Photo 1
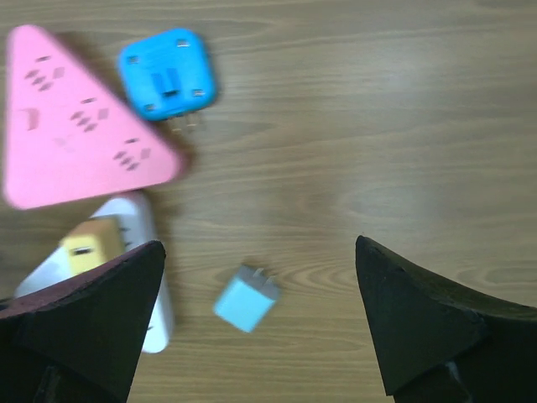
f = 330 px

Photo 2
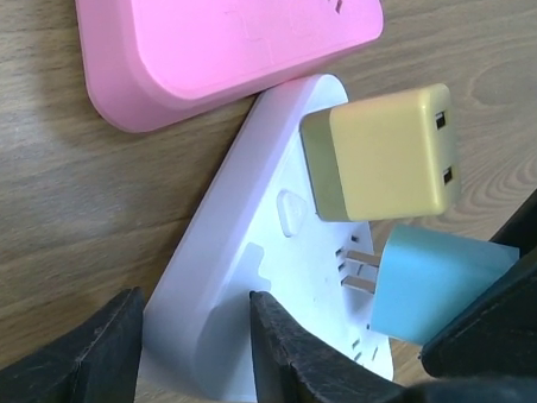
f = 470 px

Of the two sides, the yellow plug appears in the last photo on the right.
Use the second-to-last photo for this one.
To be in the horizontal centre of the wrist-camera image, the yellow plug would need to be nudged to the right.
